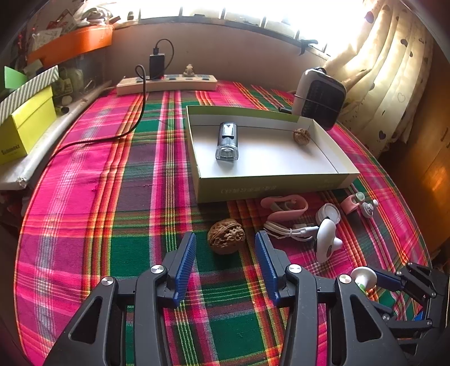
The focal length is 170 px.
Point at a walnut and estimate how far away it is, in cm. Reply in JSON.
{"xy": [225, 235], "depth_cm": 12.8}
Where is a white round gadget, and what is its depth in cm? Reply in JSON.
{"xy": [327, 243], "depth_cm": 13.5}
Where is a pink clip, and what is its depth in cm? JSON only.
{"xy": [294, 206], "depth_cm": 17.1}
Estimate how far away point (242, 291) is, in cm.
12.2
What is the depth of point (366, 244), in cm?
16.9
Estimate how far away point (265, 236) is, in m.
0.109
